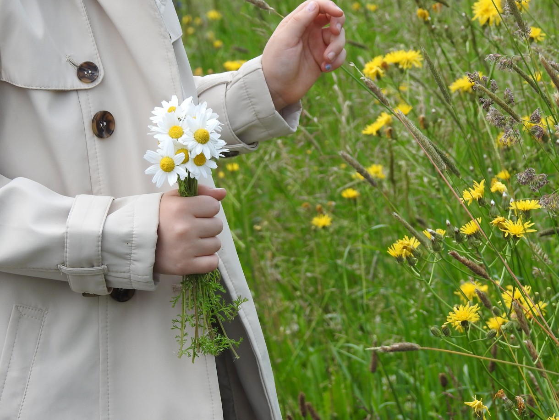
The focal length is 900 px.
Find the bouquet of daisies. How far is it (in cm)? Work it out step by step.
Location: (186, 170)
Edges: (175, 96), (206, 353)
Size in pixels = sqrt((206 - 175)^2 + (353 - 96)^2) = 259 px
True size: about 20.3 cm
Distance from the camera = focal length * true size / size in pixels = 900 * 20.3 / 259 = 70.5 cm
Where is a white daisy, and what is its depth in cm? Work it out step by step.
Location: (203, 132)
Edges: (198, 104), (208, 158)
Size in pixels = sqrt((208 - 198)^2 + (158 - 104)^2) = 55 px
True size: about 4.2 cm
Distance from the camera = focal length * true size / size in pixels = 900 * 4.2 / 55 = 68.7 cm
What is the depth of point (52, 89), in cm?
77.2
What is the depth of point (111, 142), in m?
0.789
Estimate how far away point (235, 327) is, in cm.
83.0
